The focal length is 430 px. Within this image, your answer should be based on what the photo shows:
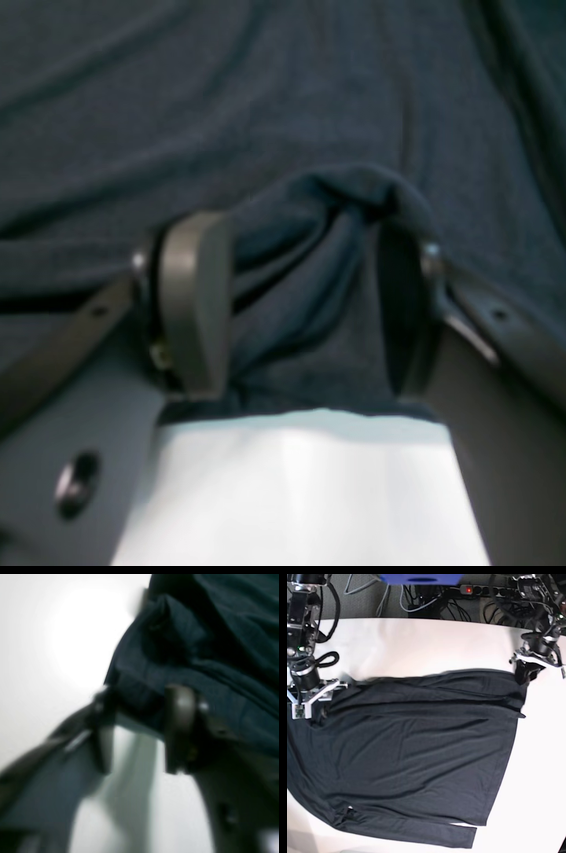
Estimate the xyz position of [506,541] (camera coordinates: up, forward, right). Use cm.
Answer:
(-4.4, 7.1, 3.8)

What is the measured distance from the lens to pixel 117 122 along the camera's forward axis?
0.189 metres

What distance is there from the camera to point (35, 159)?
0.596 ft

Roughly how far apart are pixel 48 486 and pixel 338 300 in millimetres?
117

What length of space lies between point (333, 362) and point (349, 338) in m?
0.011

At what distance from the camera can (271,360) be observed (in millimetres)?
156

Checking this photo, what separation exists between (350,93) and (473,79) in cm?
6.8

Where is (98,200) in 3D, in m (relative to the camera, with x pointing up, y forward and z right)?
(0.034, 0.180, -0.076)

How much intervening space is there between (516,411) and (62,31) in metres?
0.236

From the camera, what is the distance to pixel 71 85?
19.3cm

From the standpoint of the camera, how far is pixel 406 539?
0.154 meters

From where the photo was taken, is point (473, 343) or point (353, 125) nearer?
point (473, 343)

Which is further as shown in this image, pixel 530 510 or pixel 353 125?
pixel 353 125

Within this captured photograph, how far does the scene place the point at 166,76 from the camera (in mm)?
197

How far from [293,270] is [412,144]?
91mm

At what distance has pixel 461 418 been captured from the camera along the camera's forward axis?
8.2 centimetres

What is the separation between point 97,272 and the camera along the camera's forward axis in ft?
0.540

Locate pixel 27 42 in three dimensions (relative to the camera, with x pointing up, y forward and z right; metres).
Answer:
(0.109, 0.198, -0.115)

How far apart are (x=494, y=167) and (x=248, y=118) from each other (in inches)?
4.68

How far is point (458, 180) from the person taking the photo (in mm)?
199

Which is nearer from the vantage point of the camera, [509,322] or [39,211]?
[509,322]
